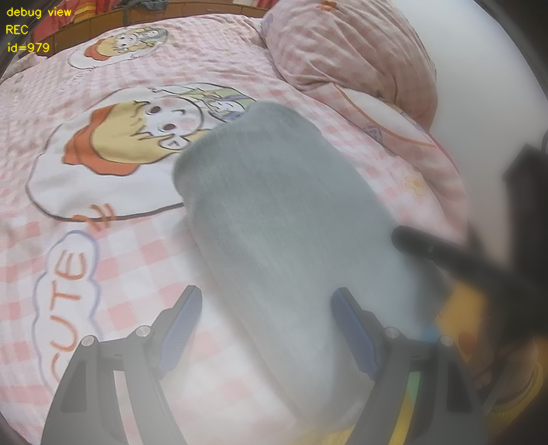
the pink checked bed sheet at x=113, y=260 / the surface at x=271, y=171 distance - 121 mm
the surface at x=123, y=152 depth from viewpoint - 164 mm
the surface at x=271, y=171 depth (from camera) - 132 mm
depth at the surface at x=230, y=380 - 98 mm
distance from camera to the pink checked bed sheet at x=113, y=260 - 112 mm
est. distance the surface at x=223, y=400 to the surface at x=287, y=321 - 62 mm
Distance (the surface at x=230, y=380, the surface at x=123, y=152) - 218 mm
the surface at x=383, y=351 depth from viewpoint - 63 mm
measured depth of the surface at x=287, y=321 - 103 mm
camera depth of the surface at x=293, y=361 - 97 mm
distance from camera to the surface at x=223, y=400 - 91 mm
